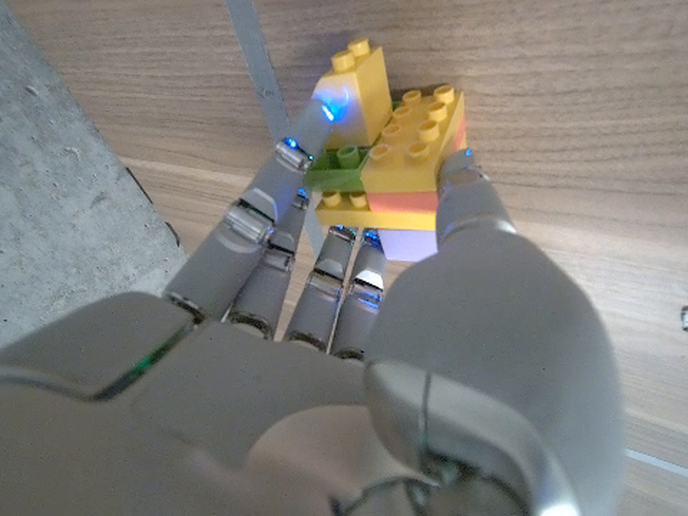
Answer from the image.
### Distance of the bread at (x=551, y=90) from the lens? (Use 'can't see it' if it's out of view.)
can't see it

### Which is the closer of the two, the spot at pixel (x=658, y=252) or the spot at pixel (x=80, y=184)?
the spot at pixel (x=658, y=252)

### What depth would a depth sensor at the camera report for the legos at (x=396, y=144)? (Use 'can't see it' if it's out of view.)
~5.3 inches

